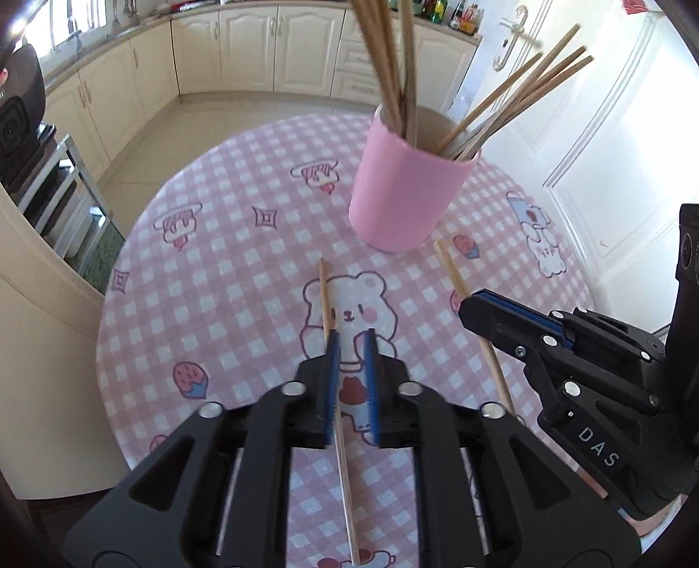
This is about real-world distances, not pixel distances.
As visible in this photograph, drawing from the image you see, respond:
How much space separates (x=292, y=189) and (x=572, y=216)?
0.512 metres

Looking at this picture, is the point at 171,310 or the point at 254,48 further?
the point at 254,48

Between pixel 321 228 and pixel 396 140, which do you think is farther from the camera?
pixel 321 228

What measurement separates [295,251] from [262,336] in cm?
7.5

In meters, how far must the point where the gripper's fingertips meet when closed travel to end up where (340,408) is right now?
0.071

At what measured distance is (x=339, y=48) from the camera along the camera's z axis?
1229 millimetres

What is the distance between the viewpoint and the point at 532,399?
18.7cm

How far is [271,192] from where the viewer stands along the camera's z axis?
248mm

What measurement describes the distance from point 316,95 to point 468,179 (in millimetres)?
1671

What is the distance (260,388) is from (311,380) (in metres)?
0.102

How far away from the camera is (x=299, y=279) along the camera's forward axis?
0.210m

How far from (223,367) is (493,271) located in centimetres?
25.8

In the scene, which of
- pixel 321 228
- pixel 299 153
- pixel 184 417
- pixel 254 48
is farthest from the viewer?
pixel 254 48

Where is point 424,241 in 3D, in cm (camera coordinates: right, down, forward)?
(7.0, -2.6, 25.1)

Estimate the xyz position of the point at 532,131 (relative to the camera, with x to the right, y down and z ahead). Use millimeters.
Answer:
(428, -327, 470)

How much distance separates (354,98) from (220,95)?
982mm

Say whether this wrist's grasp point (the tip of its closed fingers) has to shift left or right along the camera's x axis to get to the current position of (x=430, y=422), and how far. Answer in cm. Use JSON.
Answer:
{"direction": "right", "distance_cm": 2.1}

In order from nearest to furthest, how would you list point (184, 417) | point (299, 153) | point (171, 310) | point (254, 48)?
point (184, 417)
point (171, 310)
point (299, 153)
point (254, 48)

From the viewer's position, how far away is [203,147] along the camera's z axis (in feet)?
4.076

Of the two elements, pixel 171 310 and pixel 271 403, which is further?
pixel 171 310

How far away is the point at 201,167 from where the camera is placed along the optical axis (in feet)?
0.827

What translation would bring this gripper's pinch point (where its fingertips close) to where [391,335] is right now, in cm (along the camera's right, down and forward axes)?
(3.0, 1.6, 7.0)

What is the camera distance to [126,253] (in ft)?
0.619

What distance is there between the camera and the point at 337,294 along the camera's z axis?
20.9 centimetres

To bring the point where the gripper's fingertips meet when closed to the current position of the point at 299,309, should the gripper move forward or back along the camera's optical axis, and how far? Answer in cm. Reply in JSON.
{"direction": "forward", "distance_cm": 6.7}

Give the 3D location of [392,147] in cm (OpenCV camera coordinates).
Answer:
(2.5, -7.5, 15.4)

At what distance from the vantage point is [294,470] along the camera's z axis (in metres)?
0.140
